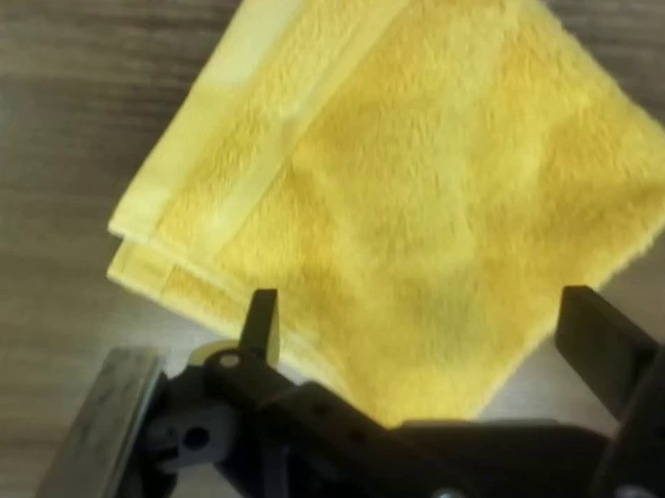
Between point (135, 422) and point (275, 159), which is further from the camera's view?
point (275, 159)

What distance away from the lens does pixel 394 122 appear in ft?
0.606

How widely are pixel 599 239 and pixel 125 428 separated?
0.173m

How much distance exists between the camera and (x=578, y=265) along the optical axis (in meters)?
0.196

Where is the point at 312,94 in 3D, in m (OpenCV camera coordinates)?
(-0.007, -0.053, 0.179)

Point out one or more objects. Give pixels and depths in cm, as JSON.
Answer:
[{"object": "yellow cloth", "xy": [419, 172], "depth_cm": 19.1}]

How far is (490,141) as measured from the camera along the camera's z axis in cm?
18.9

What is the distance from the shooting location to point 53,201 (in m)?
0.209

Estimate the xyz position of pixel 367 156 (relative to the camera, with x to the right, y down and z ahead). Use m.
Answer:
(0.013, -0.034, 0.189)

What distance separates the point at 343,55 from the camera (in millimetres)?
174

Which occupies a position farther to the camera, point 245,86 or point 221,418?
point 245,86

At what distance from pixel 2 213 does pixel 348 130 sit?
5.72 inches

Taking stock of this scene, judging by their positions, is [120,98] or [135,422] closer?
[135,422]

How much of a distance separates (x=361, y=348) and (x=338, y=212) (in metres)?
0.057

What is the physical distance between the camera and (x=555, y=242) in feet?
0.648

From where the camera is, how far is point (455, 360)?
21.3 centimetres

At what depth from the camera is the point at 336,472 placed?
0.080 metres

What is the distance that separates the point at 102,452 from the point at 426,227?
0.143 m
